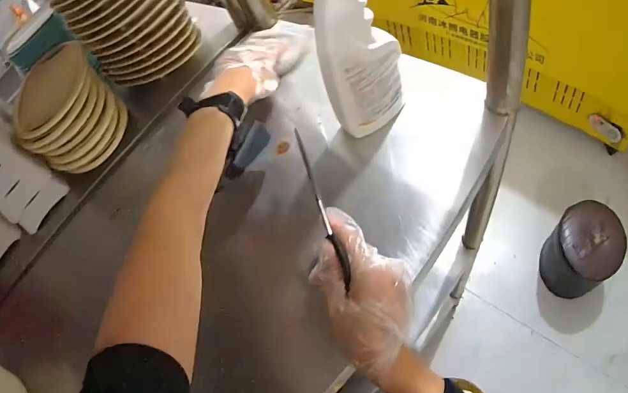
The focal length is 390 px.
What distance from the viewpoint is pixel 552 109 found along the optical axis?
140.3 centimetres

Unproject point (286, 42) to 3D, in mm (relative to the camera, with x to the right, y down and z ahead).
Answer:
(-38, -235, 571)

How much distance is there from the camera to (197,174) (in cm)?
34.2

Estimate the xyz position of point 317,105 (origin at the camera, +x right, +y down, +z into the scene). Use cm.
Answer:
(0.6, -12.9, 54.9)

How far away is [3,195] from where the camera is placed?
47.2 centimetres

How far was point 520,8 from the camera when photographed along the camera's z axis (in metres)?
0.31

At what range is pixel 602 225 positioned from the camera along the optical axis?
1.03 metres

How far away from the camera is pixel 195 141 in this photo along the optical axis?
1.159 ft

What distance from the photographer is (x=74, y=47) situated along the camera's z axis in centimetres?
55.4

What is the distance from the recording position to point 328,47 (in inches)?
14.11

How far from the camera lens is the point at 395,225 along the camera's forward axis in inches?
16.21

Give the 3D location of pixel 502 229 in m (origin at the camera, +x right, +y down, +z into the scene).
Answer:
(0.719, 0.136, 1.363)
